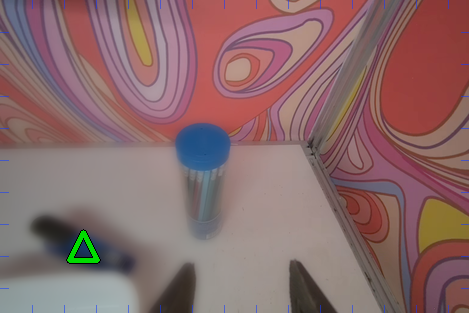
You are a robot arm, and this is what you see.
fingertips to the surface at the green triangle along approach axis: 15 centimetres
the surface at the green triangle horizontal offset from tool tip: Left 24 centimetres
